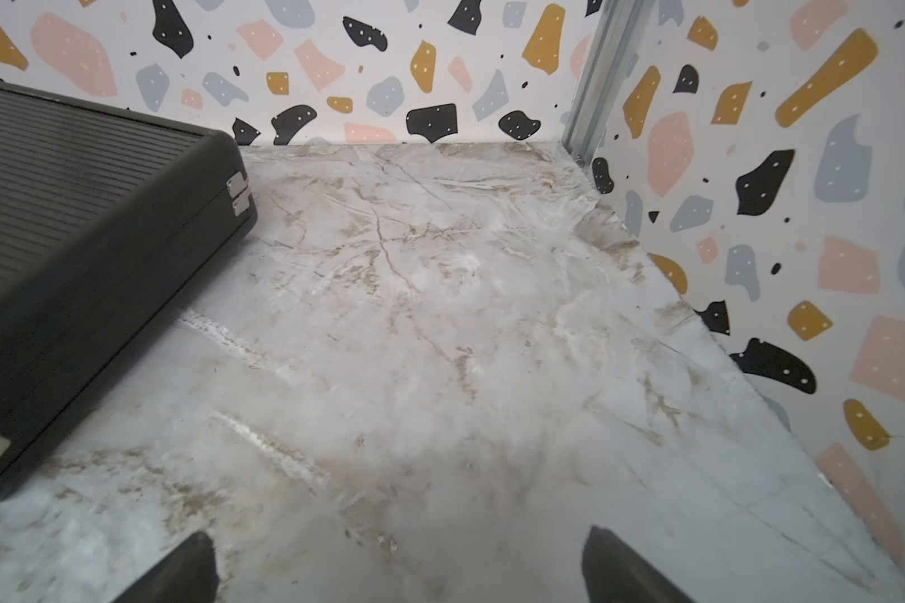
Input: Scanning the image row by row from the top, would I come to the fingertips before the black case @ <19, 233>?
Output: no
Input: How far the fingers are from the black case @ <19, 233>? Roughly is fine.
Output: 21 cm
